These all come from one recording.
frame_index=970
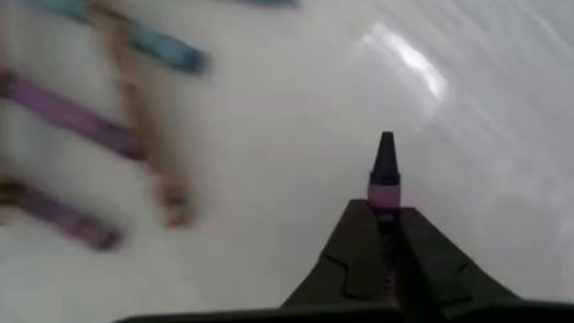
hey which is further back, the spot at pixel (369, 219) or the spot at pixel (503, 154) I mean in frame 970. I'd go with the spot at pixel (503, 154).
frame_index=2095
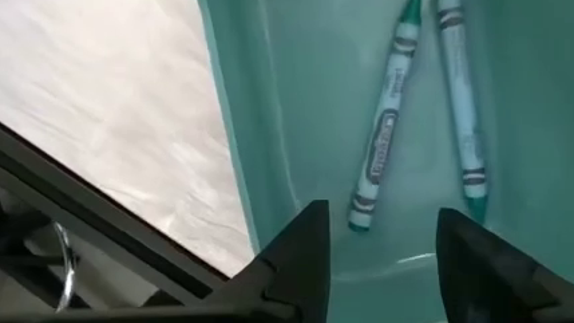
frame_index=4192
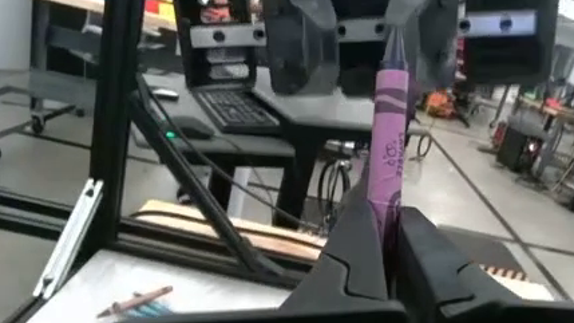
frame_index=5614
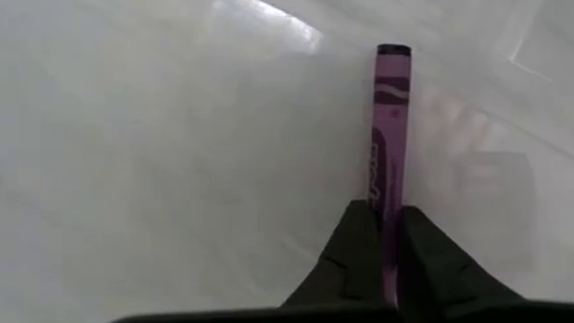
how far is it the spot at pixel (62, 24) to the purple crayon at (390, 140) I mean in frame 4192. 4.004 m
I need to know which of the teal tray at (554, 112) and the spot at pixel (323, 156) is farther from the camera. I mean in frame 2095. My answer is the spot at pixel (323, 156).
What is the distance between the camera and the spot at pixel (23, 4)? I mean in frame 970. About 0.159 m from the camera.
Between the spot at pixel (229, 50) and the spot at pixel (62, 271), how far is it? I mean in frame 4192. Best guess: 0.431 m.
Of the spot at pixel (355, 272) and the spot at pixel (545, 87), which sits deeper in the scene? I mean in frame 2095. The spot at pixel (355, 272) is further.
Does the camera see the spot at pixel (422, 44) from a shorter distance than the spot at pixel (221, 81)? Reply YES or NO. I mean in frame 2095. NO
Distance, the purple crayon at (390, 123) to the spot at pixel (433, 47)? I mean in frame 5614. It's about 0.024 m.
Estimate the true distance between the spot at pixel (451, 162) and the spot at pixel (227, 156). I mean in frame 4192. Estimated: 3.773 m.
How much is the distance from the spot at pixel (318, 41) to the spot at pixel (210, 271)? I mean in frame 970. My estimate is 0.083 m.
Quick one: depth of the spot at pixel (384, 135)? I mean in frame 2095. About 0.159 m.
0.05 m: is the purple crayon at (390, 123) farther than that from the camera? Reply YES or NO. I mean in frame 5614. YES
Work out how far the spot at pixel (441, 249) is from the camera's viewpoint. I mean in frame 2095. The depth is 0.091 m.
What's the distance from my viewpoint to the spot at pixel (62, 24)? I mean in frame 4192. The spot at pixel (62, 24) sits about 3.560 m away.
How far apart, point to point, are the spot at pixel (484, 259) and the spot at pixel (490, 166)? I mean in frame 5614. Around 0.025 m.
